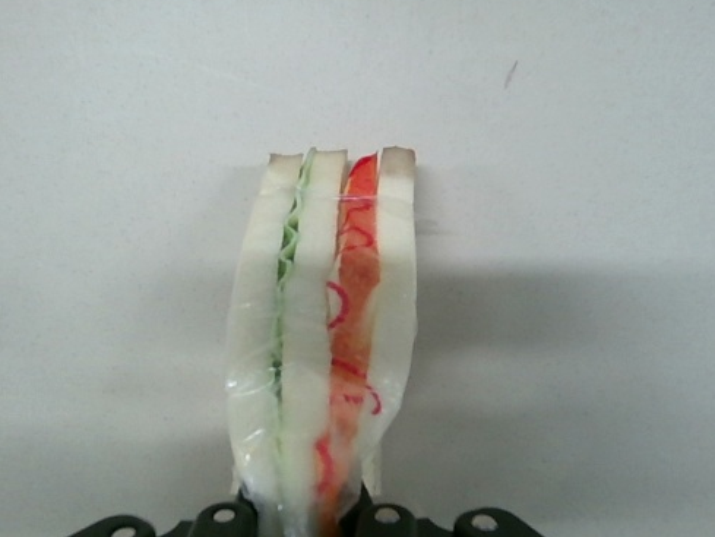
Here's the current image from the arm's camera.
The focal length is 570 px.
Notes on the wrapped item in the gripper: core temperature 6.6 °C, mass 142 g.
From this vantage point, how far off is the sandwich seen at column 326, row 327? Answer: About 0.128 m
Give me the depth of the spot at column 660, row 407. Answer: About 0.223 m
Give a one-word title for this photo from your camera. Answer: Sandwich
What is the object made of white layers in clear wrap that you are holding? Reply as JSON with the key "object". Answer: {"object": "sandwich"}
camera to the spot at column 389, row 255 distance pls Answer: About 0.136 m
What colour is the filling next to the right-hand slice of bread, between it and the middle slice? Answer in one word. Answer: Orange
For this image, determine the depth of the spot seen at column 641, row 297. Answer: About 0.217 m
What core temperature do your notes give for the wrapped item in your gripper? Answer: The notes give its core temperature as 6.6 °C.
